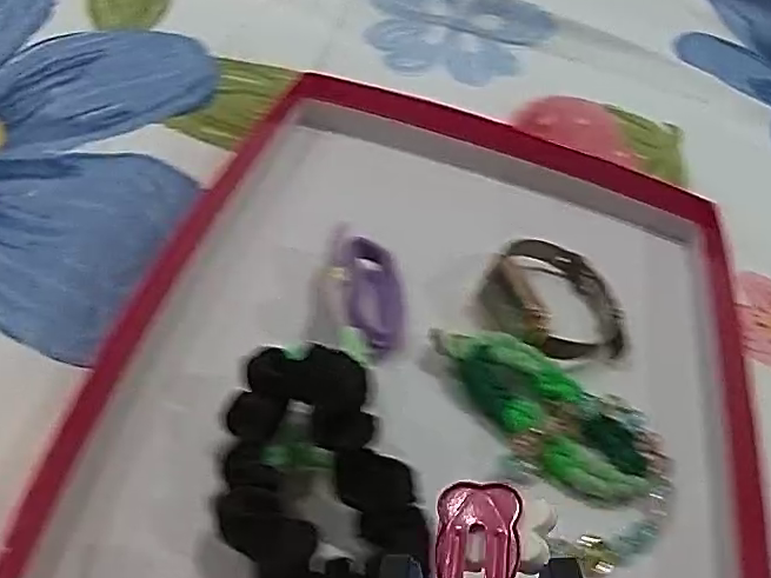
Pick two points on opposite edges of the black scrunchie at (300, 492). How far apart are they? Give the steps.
Actual size ≈ 5.1 cm
Edges: (218, 530), (384, 455)
Size in the image = sqrt((384 - 218)^2 + (530 - 455)^2) = 182 px
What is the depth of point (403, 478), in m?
0.205
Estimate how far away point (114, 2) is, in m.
0.308
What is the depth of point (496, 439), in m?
0.249
